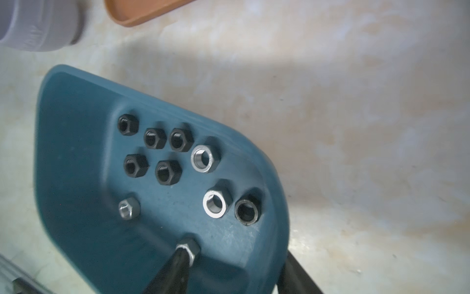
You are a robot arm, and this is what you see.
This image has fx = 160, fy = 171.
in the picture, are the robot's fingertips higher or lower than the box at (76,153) lower
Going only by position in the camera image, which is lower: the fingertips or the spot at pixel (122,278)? the spot at pixel (122,278)
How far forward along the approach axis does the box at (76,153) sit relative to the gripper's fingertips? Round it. about 9 cm
